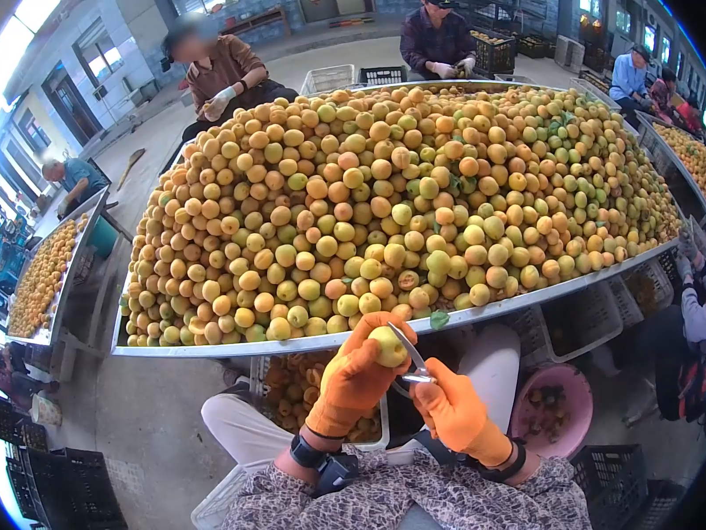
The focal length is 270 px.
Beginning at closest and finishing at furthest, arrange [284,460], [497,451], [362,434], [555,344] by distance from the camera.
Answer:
[497,451] < [284,460] < [362,434] < [555,344]

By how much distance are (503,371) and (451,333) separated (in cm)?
26.8

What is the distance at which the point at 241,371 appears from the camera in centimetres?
85.6

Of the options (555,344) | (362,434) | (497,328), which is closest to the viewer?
(497,328)

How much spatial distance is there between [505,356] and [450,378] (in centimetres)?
32.1

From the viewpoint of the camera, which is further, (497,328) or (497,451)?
(497,328)

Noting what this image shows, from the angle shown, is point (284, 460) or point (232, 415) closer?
point (284, 460)

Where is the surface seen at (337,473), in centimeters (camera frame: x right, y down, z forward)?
(-1.6, 24.7, 25.0)

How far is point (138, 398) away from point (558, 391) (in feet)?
5.532

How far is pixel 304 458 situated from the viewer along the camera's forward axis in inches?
10.79

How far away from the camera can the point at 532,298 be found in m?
0.456

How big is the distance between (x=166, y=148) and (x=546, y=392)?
3.080 meters

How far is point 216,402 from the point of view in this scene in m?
0.463

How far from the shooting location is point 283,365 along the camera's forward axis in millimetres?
735

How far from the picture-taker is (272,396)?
65.7 cm

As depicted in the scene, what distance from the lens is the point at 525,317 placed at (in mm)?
697

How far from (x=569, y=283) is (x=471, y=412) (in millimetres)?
423

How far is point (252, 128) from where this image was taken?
1.848 ft

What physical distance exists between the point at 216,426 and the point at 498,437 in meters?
0.502

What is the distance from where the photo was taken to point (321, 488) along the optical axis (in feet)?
0.870

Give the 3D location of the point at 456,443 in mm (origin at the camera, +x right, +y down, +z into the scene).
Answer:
(107, 179, 216)

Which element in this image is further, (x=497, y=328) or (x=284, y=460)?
(x=497, y=328)

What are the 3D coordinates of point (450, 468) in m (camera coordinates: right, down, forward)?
(0.143, 0.290, 0.287)
